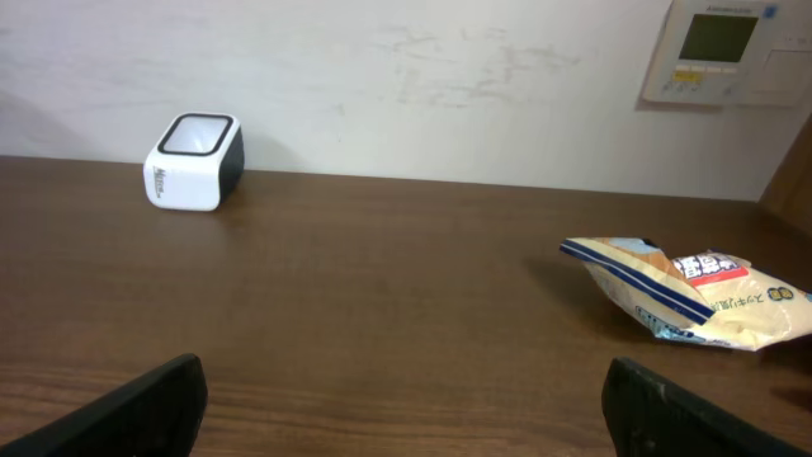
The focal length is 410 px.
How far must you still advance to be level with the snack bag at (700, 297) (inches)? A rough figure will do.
7 inches

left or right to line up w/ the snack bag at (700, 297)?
right

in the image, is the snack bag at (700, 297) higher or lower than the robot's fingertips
higher

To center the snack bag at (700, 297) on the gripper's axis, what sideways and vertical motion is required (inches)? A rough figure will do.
8 inches to the right; 4 inches down

